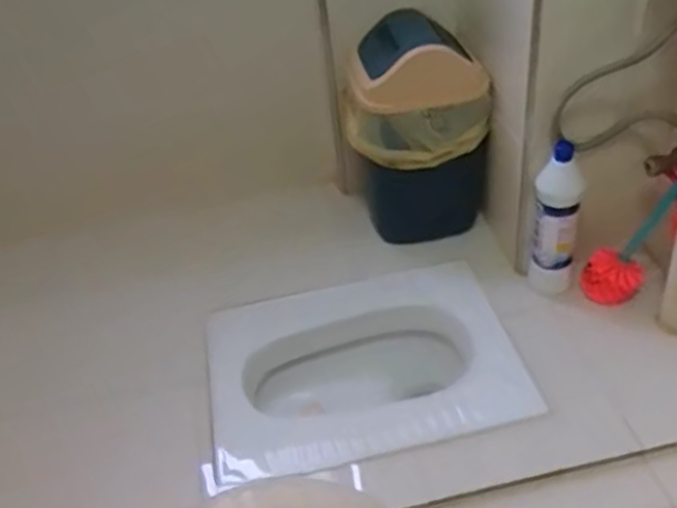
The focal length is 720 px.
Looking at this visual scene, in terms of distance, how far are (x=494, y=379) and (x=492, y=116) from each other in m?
0.438

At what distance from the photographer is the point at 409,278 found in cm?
128.8

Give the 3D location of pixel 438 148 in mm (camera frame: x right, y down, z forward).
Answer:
(170, -179, 1213)

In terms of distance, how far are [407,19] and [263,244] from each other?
60.6 centimetres

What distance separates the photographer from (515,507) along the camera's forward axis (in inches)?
36.86

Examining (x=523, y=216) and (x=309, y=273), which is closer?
(x=523, y=216)

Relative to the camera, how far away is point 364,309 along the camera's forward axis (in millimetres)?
1253

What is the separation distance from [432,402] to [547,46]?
21.52 inches

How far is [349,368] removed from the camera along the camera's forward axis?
1256 millimetres

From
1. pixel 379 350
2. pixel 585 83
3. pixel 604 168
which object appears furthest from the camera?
pixel 379 350

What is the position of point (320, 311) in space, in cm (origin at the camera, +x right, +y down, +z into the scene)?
(-3.1, 10.1, 125.2)

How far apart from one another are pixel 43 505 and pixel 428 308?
0.686 metres

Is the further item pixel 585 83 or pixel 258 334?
pixel 258 334

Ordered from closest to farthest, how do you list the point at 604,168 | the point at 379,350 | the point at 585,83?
the point at 585,83
the point at 604,168
the point at 379,350

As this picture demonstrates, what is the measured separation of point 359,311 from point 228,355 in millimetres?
237

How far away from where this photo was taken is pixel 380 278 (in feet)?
4.246

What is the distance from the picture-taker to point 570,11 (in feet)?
3.207

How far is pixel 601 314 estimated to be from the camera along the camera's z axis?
116.9 cm

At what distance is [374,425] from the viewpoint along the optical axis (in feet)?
3.603

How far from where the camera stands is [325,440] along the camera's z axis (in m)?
1.110

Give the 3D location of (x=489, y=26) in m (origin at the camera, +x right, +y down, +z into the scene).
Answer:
(0.303, -0.457, 1.435)

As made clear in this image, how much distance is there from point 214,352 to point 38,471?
31.3 cm
